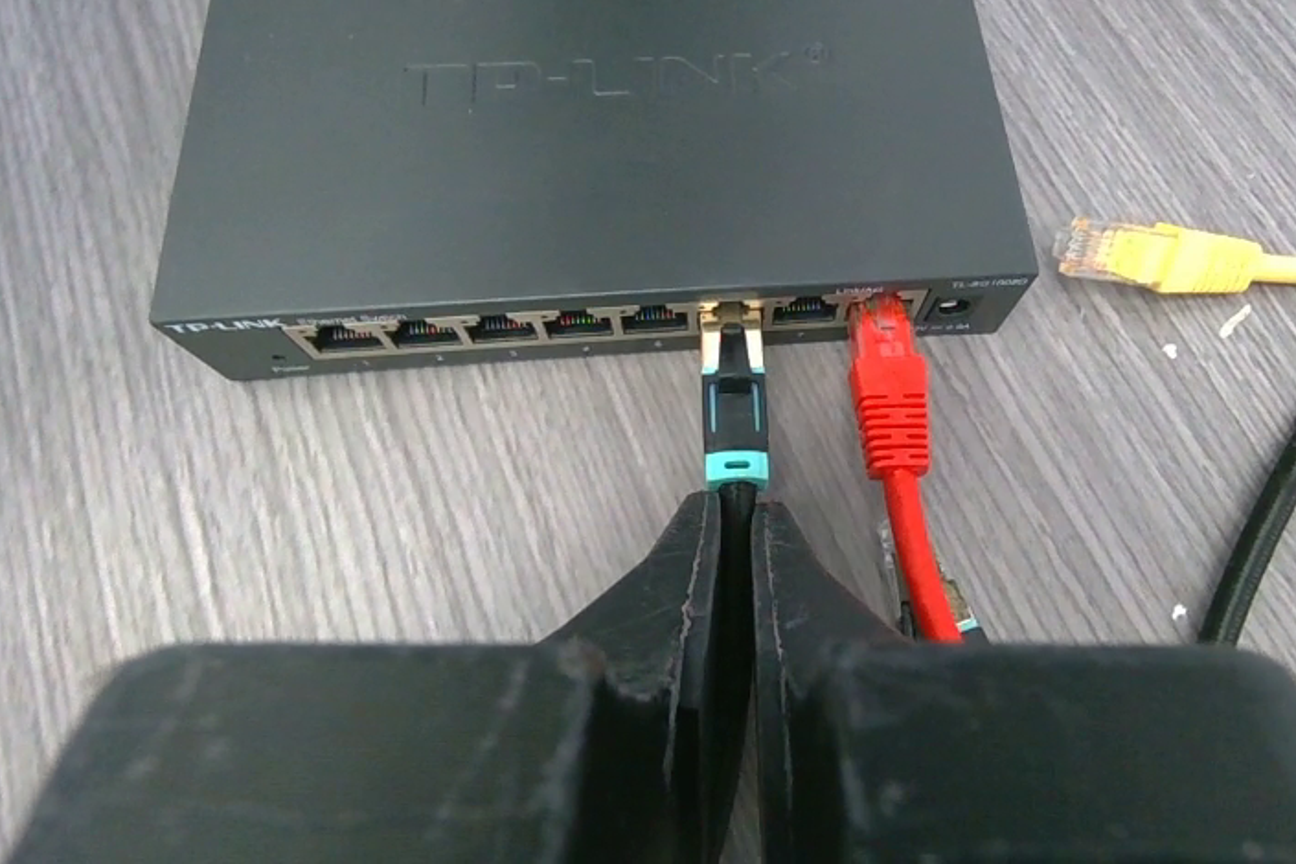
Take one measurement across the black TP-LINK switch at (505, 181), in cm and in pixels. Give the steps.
Real size ≈ 15.8 cm
Edge pixels: (175, 181), (1017, 181)
Apparent size = 1017 − 175 = 842 px
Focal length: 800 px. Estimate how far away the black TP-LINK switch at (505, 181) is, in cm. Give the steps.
Distance = focal length × real size / apparent size = 800 × 15.8 / 842 = 15.0 cm
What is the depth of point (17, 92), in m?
0.180
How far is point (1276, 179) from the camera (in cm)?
18.7
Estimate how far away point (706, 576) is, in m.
0.103
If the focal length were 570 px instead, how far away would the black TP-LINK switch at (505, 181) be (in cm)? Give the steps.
Distance = focal length × real size / apparent size = 570 × 15.8 / 842 = 10.7 cm
